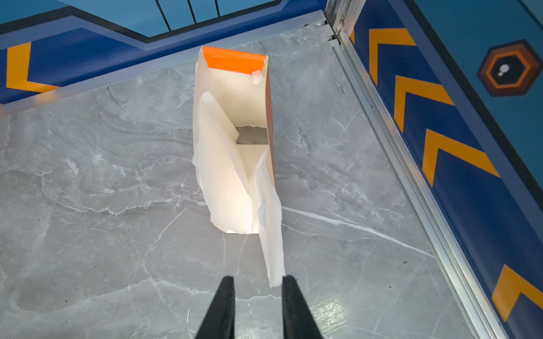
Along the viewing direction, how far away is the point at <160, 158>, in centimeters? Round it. 28
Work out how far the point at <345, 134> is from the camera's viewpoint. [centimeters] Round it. 30
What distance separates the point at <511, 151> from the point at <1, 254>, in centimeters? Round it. 55
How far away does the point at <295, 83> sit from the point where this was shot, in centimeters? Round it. 31
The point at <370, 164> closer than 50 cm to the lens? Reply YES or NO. YES.
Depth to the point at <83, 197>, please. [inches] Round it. 10
